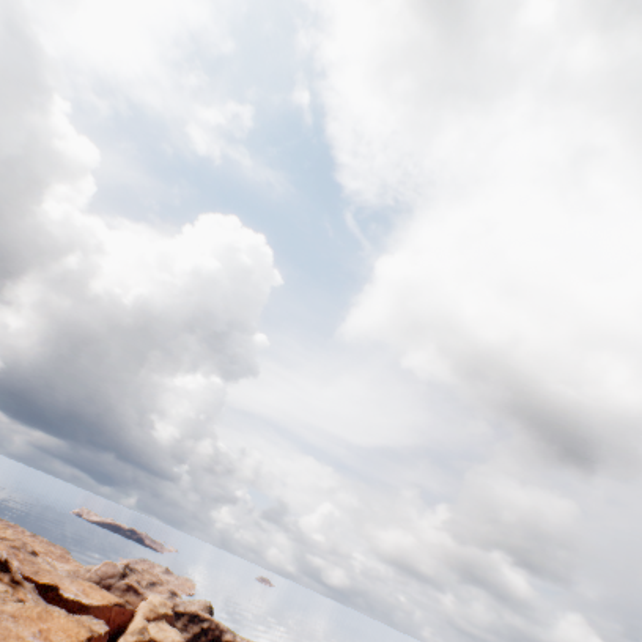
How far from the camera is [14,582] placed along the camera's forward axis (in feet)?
171

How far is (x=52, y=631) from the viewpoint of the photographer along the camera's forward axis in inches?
1598

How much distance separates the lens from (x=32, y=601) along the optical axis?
50.9m

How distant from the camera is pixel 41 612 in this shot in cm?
4284

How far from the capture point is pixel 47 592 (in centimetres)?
6166

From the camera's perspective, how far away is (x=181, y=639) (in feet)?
232

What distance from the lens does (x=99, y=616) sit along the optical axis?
6568 centimetres

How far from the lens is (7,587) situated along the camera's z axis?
163 feet
